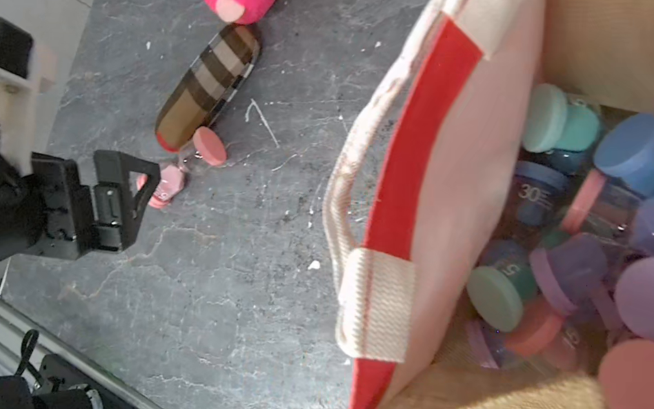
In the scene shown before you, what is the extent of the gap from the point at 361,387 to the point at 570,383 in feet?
0.237

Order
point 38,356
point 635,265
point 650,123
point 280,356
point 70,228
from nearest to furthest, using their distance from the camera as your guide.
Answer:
point 635,265 < point 650,123 < point 70,228 < point 280,356 < point 38,356

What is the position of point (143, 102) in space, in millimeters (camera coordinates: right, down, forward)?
(-236, -124, 610)

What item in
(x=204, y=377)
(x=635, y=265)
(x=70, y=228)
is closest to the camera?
(x=635, y=265)

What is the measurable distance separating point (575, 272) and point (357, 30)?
0.311 meters

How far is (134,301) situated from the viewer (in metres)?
0.559

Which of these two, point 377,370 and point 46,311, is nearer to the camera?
point 377,370

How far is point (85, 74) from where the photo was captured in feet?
2.224

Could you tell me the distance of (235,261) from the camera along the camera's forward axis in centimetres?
50.2

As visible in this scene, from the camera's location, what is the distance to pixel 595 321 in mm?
291

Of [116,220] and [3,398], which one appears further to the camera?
[3,398]

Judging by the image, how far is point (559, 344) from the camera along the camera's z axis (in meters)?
0.293

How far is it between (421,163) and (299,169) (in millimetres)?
292

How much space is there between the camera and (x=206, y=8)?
0.587 m

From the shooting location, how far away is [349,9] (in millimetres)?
487

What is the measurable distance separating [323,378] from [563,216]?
253mm

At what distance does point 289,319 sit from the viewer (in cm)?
46.1

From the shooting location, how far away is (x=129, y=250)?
576mm

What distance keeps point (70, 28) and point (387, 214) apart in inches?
29.70

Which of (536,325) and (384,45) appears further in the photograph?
(384,45)

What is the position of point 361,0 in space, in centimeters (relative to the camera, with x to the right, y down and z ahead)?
(3.7, -19.9, 48.2)

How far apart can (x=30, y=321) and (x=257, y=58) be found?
0.455m

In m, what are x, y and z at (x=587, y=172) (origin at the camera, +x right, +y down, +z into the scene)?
(0.182, -0.021, 0.315)
